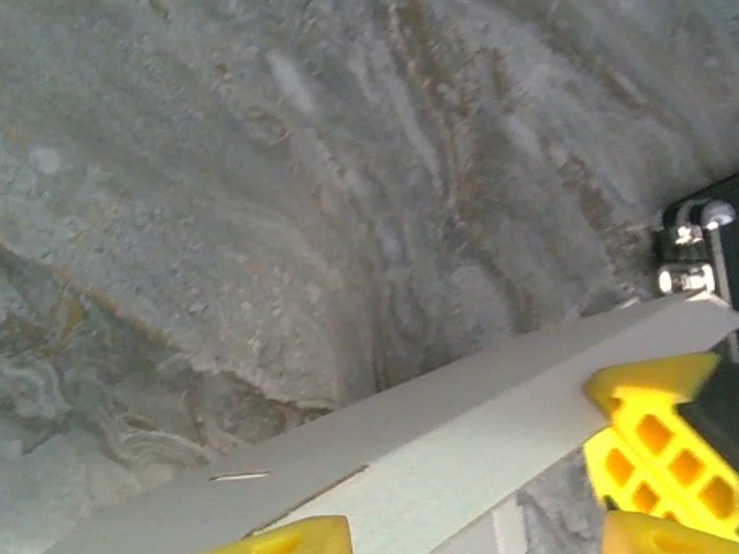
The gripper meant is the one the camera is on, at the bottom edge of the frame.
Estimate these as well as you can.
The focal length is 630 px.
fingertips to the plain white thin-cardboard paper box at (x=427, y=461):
7 cm
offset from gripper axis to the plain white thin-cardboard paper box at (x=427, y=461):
1 cm to the left, 3 cm down
